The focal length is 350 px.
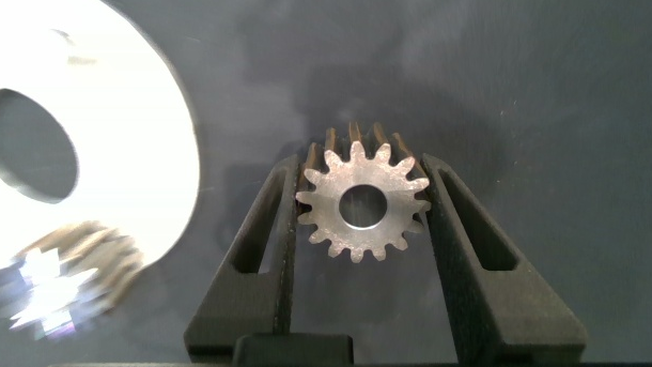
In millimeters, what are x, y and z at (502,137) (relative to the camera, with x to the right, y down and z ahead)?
(73, -19, 142)

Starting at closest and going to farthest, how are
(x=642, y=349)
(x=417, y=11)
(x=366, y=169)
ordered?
(x=366, y=169) < (x=417, y=11) < (x=642, y=349)

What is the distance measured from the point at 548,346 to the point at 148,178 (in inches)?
5.77

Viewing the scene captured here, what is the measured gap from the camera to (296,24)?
0.129 m

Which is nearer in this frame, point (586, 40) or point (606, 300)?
point (586, 40)

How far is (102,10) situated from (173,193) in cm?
7.3

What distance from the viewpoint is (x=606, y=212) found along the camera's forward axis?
0.153 m

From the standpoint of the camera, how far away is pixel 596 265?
0.534 ft

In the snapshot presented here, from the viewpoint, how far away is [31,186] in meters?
0.154

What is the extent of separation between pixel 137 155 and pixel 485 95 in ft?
0.469

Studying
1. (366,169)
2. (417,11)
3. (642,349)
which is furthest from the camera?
(642,349)

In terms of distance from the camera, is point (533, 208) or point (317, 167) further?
point (533, 208)

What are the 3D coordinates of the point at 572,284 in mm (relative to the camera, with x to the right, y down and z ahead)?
(119, 49, 167)

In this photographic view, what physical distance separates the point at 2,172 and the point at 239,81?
4.53 inches

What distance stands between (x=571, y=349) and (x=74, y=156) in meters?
0.180

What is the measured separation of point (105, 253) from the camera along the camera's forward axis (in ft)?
0.474

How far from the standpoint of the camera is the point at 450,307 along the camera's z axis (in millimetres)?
90

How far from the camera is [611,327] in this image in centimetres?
17.6

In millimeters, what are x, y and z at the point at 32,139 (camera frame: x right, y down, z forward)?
(-125, -19, 147)

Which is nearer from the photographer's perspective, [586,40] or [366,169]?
[366,169]

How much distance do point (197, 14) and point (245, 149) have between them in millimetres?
54

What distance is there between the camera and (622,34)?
127 mm

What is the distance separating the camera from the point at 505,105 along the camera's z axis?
13.7 centimetres
